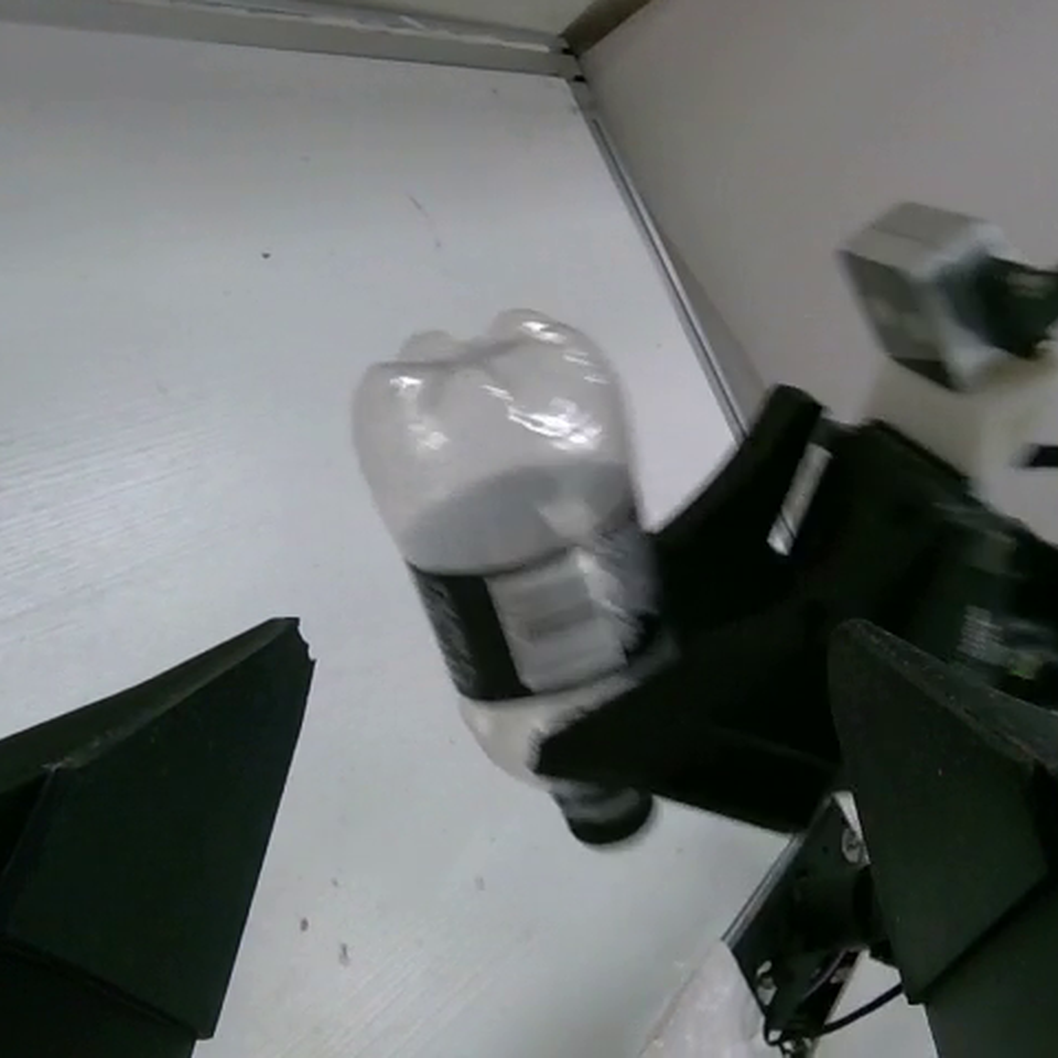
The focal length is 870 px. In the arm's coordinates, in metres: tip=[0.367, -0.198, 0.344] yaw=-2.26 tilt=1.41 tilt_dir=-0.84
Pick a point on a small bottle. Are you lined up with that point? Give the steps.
Small bottle: pixel (492, 441)
Where the gripper would land if lowered vertically: (65, 828)
Offset right in the image ≈ -0.002 m
Offset up in the image ≈ 0.049 m
Image right, in the arm's axes = (cos(yaw), sin(yaw)) = (cos(-2.26), sin(-2.26)) = (-0.636, -0.772)
Image up, in the arm's axes = (-sin(yaw), cos(yaw)) = (0.772, -0.636)
Move = offset right · image right + offset up · image up = -0.002 · (-0.636, -0.772) + 0.049 · (0.772, -0.636) = (0.039, -0.030) m
Goal = tip + move = (0.367, -0.198) + (0.039, -0.030) = (0.406, -0.228) m
Distance to move = √(0.039² + (-0.030)²) = 0.049 m
Lined up (within 0.02 m)? 0.049 ≥ 0.02, so no
